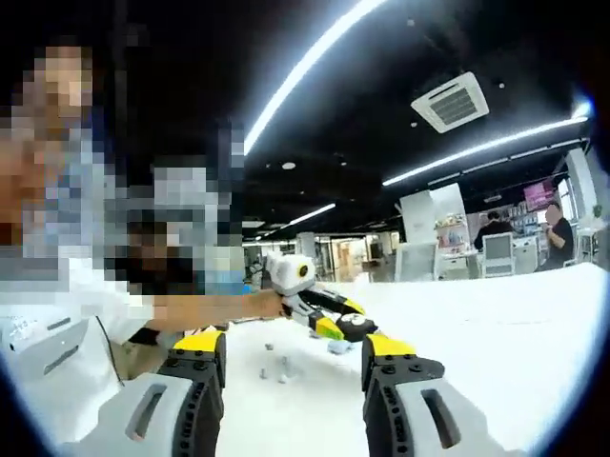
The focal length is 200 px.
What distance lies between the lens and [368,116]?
2127 mm

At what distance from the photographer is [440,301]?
57.3cm

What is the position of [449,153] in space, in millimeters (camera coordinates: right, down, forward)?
(2859, -1639, 2700)

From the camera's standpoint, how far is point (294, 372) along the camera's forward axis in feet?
1.050

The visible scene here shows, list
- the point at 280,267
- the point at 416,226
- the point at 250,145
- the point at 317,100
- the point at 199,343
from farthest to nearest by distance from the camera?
the point at 416,226 > the point at 250,145 > the point at 317,100 > the point at 280,267 > the point at 199,343

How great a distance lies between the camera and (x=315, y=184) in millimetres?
4220

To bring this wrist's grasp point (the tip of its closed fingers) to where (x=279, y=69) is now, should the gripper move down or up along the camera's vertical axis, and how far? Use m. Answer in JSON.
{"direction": "up", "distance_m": 1.756}

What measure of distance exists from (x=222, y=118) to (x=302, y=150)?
138.2cm

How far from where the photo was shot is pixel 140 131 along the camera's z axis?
1.778m

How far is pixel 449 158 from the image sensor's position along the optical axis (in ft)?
9.219

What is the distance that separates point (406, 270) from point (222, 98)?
8.373 ft

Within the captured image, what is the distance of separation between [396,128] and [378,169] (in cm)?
137.3

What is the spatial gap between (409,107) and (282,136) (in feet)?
5.915

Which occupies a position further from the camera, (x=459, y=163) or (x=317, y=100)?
(x=459, y=163)

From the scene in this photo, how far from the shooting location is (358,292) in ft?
3.394

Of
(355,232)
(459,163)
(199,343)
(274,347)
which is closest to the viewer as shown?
(199,343)

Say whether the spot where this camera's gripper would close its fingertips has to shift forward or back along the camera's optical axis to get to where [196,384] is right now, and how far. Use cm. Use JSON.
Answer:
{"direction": "back", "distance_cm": 7.3}

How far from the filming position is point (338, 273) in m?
5.486

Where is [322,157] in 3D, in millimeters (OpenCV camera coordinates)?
(440, -1425, 3207)

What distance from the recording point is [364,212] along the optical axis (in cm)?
559.9

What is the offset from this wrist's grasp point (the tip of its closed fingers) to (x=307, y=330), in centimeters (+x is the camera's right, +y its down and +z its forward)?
(2.0, 21.3, 43.1)

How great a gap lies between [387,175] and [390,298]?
3828 millimetres

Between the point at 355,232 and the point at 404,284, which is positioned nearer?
the point at 404,284

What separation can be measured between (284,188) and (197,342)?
441.7cm

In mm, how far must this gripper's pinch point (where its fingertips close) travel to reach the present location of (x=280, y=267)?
241

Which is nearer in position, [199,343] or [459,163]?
[199,343]

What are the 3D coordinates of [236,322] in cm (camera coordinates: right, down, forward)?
(-22.3, 30.3, 68.5)
